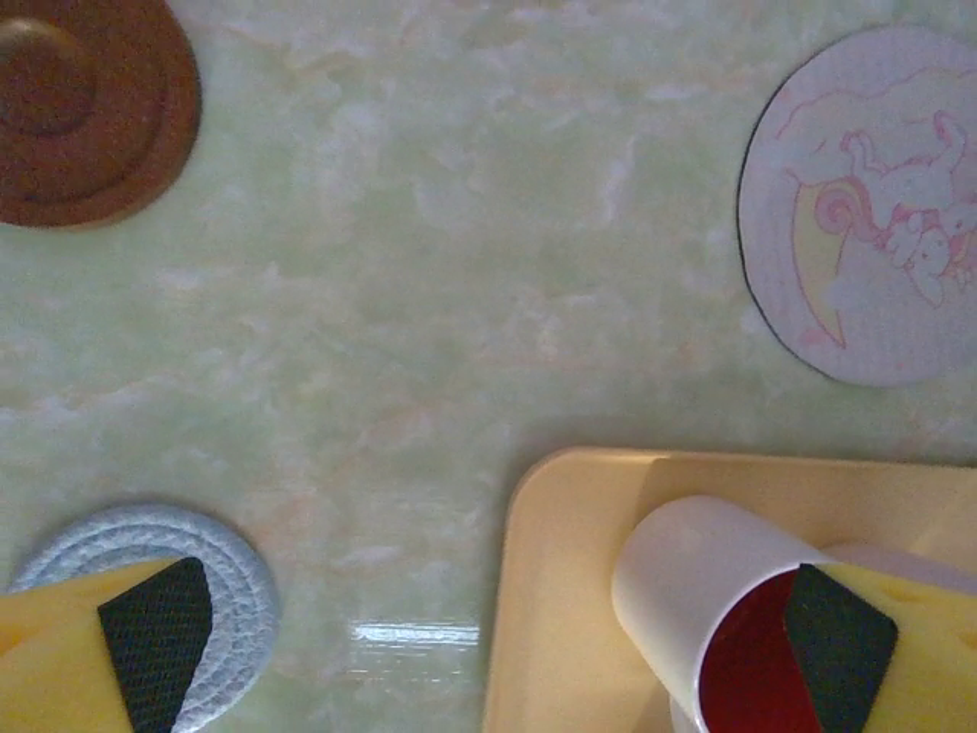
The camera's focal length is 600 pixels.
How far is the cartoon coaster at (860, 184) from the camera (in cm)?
29.5
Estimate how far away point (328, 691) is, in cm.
27.4
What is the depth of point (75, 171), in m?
0.223
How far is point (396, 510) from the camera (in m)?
0.271
